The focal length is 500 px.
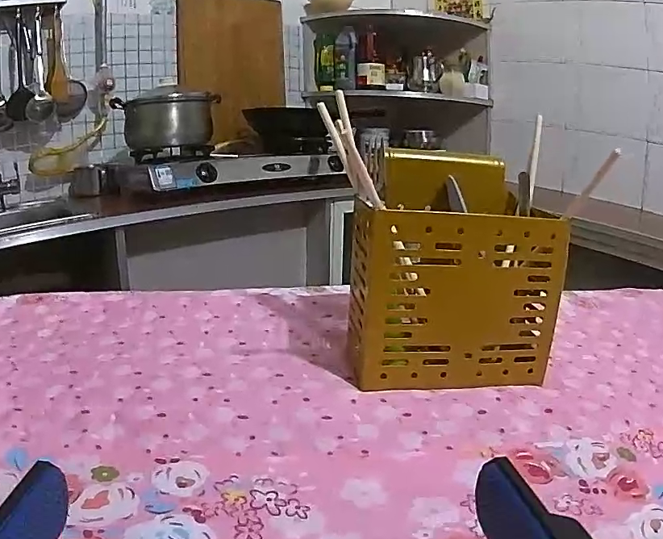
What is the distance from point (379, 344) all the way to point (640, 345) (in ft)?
1.00

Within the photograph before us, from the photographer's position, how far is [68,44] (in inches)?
50.38

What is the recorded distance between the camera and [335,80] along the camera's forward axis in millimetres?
1887

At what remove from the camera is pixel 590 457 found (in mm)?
270

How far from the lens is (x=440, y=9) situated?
6.349ft

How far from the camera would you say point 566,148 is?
1.67m

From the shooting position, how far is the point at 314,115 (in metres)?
1.46

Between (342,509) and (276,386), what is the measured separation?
0.417 ft

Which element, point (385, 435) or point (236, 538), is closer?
point (236, 538)

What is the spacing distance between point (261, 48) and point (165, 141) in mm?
733

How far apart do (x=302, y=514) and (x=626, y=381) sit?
0.30 meters

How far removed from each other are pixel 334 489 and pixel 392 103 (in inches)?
77.30

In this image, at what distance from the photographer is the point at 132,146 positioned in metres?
1.22

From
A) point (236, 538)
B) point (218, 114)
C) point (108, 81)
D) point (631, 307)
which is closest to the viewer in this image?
point (236, 538)

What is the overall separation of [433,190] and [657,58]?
1538 millimetres

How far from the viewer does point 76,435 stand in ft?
0.87

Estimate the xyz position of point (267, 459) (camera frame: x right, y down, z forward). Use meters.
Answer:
(-0.035, 0.106, 0.263)

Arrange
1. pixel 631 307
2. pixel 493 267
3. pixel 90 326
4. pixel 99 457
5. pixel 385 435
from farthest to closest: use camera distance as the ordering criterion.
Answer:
1. pixel 631 307
2. pixel 90 326
3. pixel 493 267
4. pixel 385 435
5. pixel 99 457

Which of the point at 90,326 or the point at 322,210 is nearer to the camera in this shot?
the point at 90,326

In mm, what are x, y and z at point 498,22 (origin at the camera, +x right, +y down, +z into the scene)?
(688, -995, 1747)

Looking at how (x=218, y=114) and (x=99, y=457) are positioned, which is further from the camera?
(x=218, y=114)

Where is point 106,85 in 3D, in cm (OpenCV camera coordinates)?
(-66.3, -57.9, 134.0)

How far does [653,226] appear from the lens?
1.14 metres
